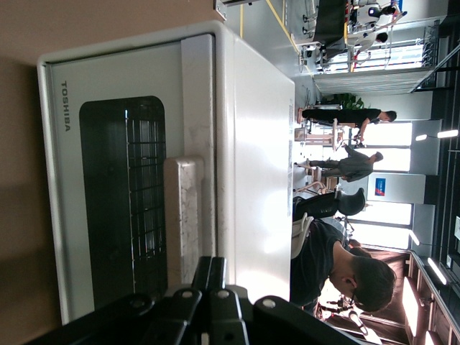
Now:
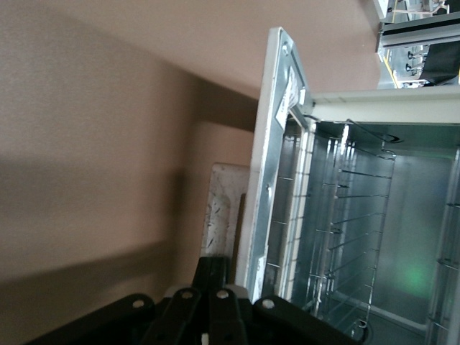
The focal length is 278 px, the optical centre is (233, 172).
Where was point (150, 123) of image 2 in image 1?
out of view
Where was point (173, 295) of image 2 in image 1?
on the gripper
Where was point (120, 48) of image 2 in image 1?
out of view
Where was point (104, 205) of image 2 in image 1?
out of view
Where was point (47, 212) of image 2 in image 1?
out of view
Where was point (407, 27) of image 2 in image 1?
out of view
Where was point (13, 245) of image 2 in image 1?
out of view
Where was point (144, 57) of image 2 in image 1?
out of view
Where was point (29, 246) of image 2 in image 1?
out of view
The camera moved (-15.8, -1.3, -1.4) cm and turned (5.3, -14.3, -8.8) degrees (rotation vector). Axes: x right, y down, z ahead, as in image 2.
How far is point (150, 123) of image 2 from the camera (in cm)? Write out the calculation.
Match in image 1: out of view, so can't triangulate
Depth ≈ 19.3 cm
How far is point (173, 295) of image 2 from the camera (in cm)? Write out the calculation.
Match in image 1: it moves with the camera, so can't triangulate
Depth ≈ 10.6 cm
